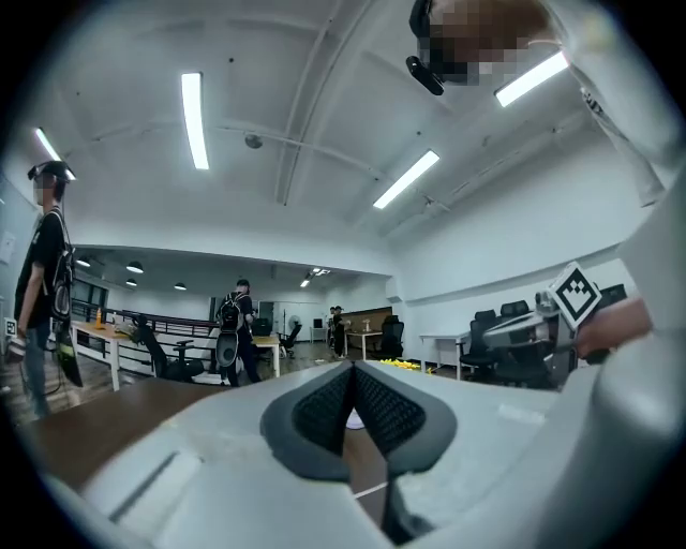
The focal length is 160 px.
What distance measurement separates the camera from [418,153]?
6.223 ft

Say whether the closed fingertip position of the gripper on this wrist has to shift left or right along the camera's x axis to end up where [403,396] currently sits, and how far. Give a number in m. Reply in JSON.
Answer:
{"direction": "right", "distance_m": 0.018}

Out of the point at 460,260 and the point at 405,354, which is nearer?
the point at 460,260

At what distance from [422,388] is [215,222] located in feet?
11.446

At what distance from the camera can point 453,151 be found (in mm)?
1727

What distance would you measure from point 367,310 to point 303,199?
336.5 cm

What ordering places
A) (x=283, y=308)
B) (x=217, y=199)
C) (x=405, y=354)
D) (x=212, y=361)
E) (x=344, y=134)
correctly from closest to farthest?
(x=344, y=134) < (x=212, y=361) < (x=217, y=199) < (x=405, y=354) < (x=283, y=308)

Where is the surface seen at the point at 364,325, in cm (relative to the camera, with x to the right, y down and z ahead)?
(52.4, 137.5, 464.7)

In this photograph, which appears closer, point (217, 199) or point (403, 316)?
point (217, 199)

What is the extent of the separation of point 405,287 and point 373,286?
114.9cm

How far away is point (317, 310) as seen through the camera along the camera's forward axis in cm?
530.9

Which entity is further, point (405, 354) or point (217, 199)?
point (405, 354)

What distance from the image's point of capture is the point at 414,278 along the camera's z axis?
339.7cm

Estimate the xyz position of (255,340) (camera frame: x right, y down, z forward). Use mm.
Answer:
(-1628, 1095, 2549)

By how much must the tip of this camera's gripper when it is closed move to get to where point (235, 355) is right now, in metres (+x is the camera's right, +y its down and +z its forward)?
(-1.370, 0.879, 1.519)

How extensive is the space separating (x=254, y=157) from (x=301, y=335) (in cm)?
479.6

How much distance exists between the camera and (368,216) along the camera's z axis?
3339 millimetres

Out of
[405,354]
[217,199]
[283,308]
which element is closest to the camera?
[217,199]

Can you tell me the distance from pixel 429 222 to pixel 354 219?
1.628 m

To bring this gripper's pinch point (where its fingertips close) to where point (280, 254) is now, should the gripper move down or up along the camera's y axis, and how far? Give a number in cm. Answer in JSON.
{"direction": "up", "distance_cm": 49.6}

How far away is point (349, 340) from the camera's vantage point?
17.572 feet

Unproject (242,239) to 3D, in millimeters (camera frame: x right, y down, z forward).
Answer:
(-1858, -701, 2542)

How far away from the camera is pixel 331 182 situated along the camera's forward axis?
2641mm

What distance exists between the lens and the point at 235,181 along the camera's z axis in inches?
91.92

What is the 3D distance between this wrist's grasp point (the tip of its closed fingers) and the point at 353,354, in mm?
4856

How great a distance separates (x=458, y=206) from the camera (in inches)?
100.09

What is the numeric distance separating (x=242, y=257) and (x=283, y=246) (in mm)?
760
